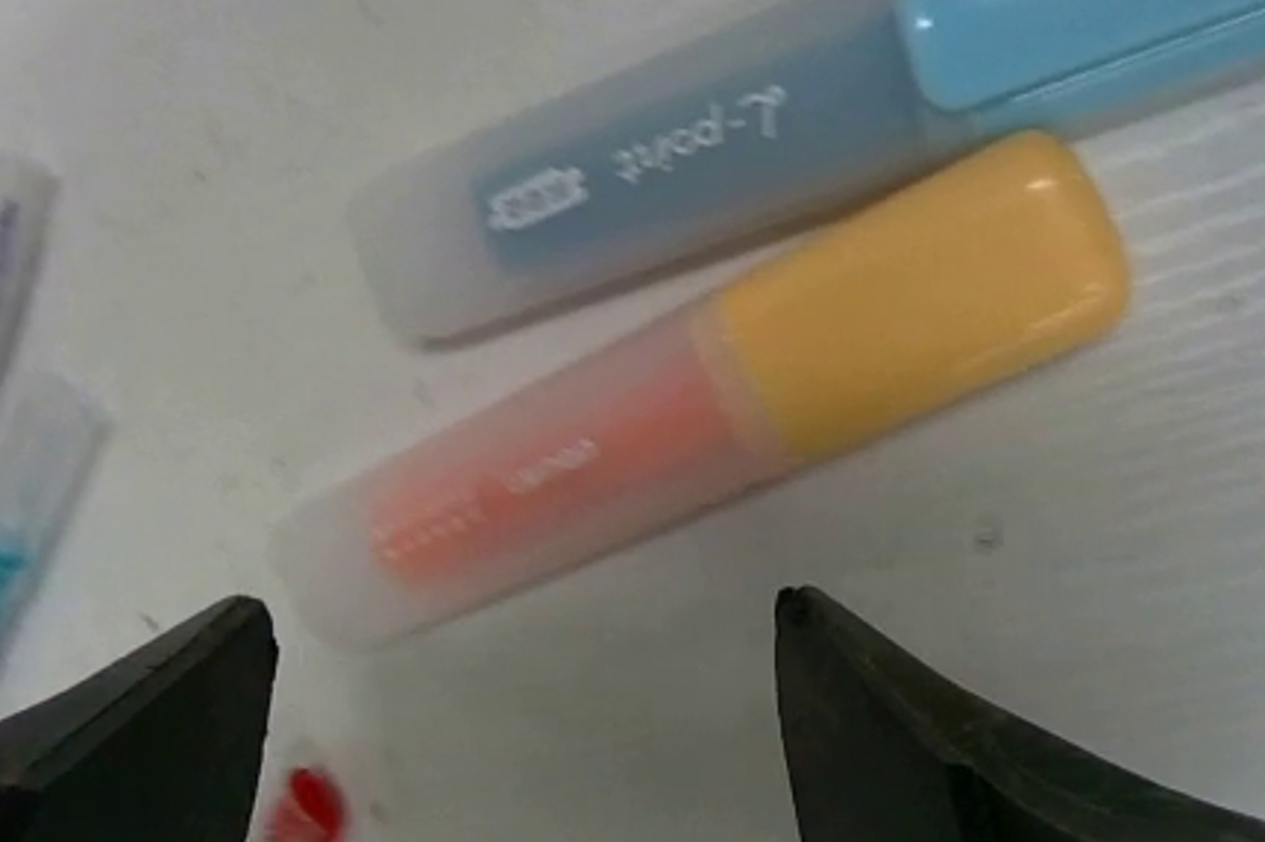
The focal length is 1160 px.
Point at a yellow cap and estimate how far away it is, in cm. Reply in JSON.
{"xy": [928, 300], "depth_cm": 12.7}
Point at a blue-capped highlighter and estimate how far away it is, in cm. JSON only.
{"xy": [881, 48], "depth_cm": 12.4}
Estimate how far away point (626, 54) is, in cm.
14.8
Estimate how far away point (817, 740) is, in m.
0.12
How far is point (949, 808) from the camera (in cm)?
8.2
